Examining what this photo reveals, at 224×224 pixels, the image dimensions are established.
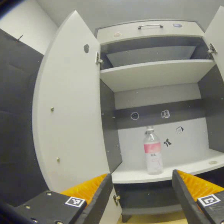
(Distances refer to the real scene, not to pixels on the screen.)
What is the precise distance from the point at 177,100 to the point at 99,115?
0.46 metres

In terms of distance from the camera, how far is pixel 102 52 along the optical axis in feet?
1.92

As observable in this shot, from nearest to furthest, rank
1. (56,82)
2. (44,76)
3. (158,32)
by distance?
(44,76) → (56,82) → (158,32)

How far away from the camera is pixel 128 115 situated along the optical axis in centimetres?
68.4

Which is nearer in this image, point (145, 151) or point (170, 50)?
point (145, 151)

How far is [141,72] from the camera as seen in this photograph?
19.68 inches

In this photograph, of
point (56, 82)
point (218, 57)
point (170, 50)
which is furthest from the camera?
point (170, 50)

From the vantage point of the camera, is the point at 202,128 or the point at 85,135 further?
the point at 202,128

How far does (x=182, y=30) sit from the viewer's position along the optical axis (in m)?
0.41

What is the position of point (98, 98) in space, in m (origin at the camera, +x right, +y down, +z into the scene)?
(-0.055, -0.057, 0.464)

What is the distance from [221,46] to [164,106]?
18.56 inches

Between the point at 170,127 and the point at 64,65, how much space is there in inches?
23.61

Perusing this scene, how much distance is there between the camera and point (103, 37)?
1.755 feet

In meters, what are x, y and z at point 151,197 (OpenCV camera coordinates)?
(0.162, 0.478, 0.440)

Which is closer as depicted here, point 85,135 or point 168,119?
point 85,135

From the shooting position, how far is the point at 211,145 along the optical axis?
0.48 meters

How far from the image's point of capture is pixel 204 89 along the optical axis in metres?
0.51

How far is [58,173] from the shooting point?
19.1cm

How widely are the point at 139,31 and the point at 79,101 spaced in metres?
0.49

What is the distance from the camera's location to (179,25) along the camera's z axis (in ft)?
1.37

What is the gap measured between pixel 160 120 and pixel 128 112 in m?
0.19

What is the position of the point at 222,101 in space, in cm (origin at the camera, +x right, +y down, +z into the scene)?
(45.3, -5.0, 35.7)

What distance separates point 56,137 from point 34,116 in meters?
0.07
